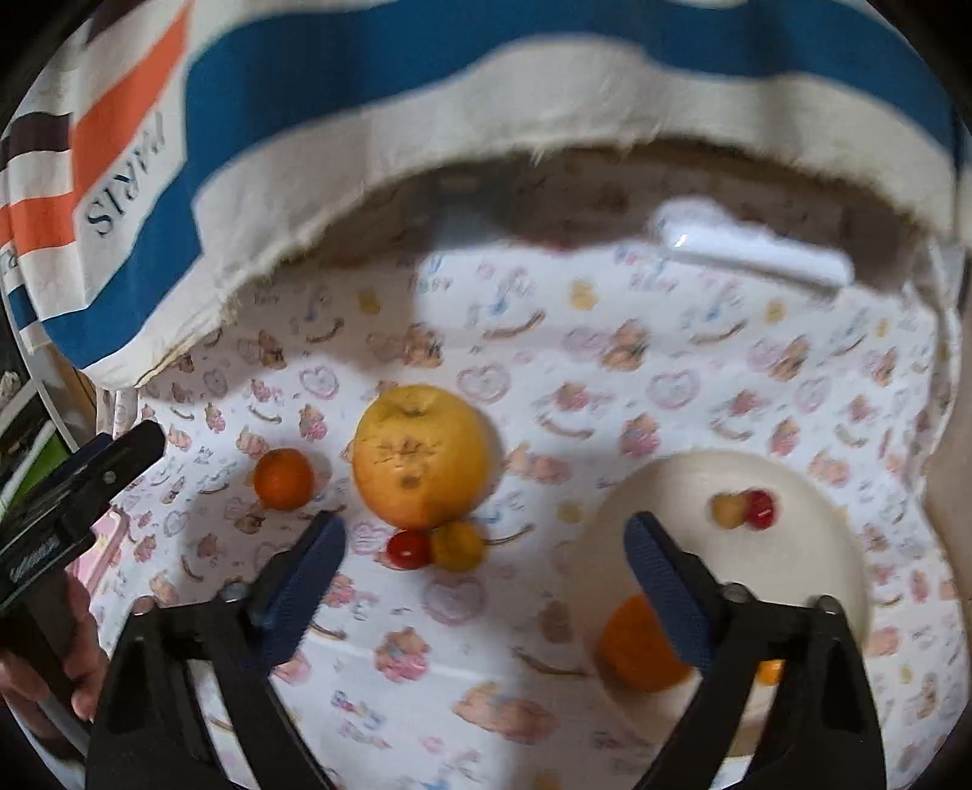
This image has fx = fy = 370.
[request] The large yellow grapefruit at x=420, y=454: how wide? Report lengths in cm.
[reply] 8.4 centimetres
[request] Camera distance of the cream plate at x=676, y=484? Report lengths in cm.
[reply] 21.4 centimetres
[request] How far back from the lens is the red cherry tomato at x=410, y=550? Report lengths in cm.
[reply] 20.1 centimetres
